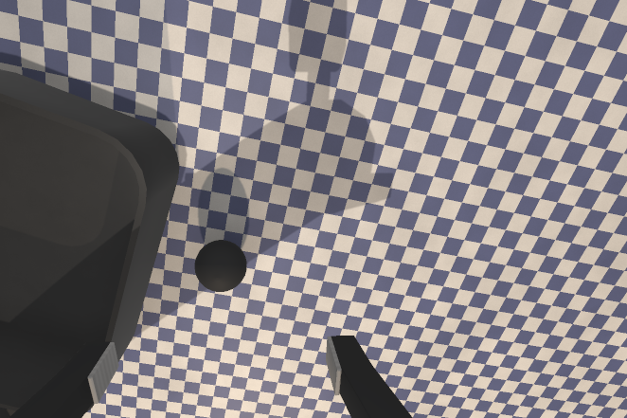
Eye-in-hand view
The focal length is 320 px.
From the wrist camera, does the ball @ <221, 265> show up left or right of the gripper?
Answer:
Easy: left.
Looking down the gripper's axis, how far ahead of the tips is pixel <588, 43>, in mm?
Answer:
Estimated 133 mm.
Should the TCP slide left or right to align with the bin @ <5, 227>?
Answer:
Left for the bin @ <5, 227>.
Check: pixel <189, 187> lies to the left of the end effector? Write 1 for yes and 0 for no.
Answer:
1
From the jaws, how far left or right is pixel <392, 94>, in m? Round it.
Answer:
Roughly 0.11 m right for pixel <392, 94>.
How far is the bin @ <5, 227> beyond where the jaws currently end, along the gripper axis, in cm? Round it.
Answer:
Something like 14 cm.
